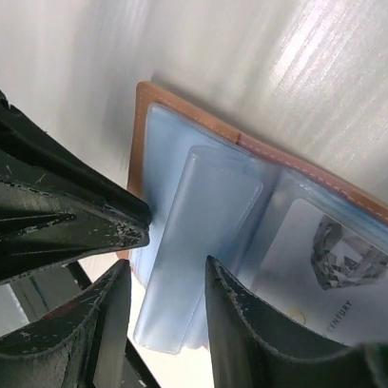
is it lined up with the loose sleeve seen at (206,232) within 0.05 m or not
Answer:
Yes.
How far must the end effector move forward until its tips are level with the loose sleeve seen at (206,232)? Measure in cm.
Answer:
0.9 cm.
